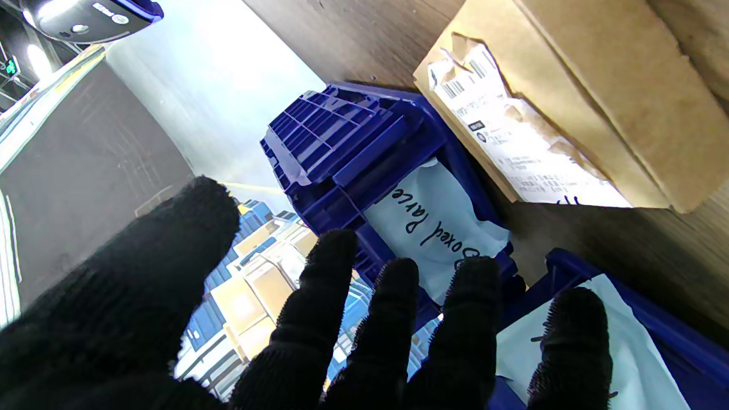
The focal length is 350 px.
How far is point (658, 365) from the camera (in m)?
0.197
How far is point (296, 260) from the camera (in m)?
0.574
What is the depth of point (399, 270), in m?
0.146
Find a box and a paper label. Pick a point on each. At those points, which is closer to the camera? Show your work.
Box: pixel (597, 129), depth ~ 11.9 cm
Paper label: pixel (544, 174), depth ~ 16.8 cm
Depths: 11.9 < 16.8
Closer to the camera: box
